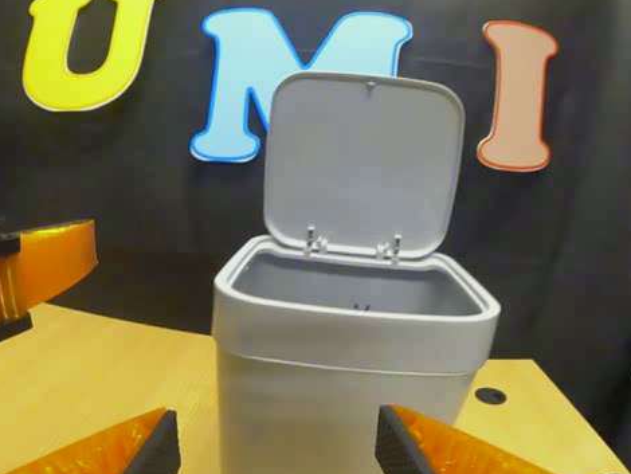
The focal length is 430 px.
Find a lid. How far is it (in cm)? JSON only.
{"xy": [365, 130], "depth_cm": 39.9}
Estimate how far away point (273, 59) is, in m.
0.64
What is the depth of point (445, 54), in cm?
61.4
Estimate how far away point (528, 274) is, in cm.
69.2
